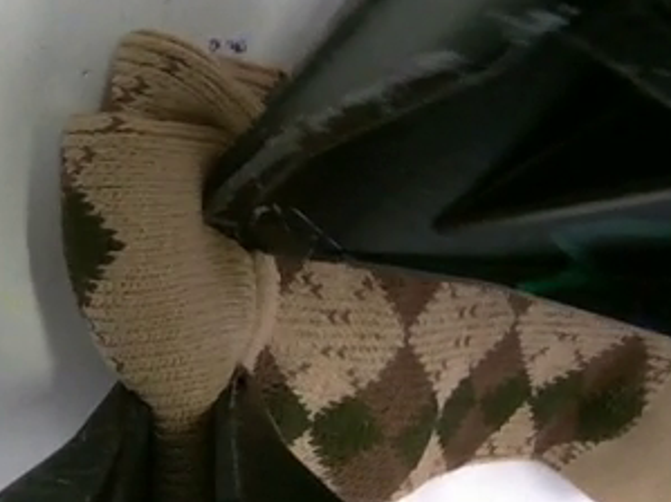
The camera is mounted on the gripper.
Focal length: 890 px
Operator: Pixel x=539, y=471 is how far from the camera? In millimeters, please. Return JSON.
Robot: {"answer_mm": 212}
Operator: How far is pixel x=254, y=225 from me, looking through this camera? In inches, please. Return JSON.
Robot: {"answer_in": 5.0}
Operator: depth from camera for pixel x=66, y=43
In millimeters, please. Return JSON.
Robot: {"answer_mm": 122}
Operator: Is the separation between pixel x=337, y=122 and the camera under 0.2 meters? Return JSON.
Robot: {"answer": true}
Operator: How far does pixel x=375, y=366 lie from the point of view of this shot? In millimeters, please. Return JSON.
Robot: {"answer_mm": 162}
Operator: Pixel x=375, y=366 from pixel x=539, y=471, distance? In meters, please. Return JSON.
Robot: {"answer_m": 0.071}
